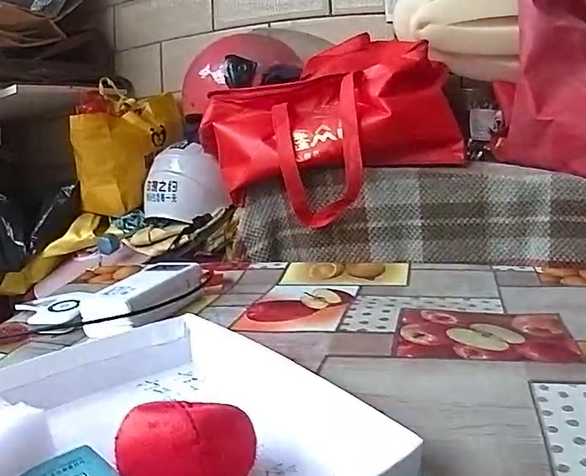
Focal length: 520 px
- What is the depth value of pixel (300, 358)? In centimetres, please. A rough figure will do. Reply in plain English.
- 40 cm, roughly.
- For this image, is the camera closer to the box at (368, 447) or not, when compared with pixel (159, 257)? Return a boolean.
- True
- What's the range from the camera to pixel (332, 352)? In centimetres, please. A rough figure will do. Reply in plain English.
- About 41 cm from the camera.
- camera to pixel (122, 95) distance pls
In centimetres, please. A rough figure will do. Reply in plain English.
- Maybe 110 cm.
